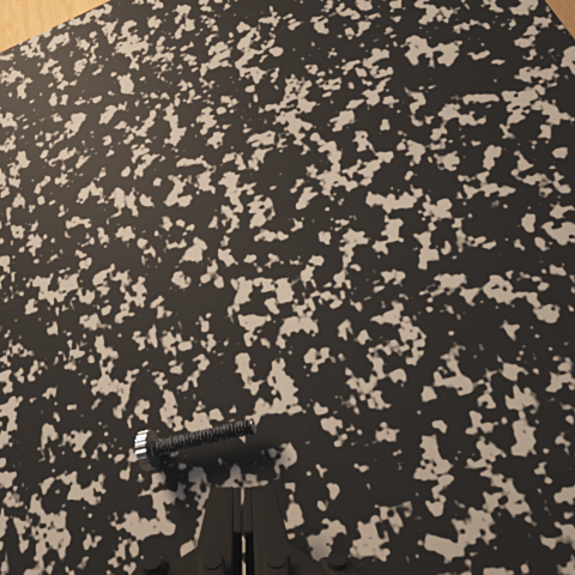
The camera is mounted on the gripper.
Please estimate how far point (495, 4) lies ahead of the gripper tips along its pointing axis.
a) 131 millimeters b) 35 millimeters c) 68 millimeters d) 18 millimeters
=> c
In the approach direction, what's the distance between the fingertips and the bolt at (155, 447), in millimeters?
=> 18 millimeters
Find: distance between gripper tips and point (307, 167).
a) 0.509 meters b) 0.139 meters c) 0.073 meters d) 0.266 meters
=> b
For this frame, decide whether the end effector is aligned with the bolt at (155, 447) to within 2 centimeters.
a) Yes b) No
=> b
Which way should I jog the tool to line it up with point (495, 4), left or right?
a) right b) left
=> a
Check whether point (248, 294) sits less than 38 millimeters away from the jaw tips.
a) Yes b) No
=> b
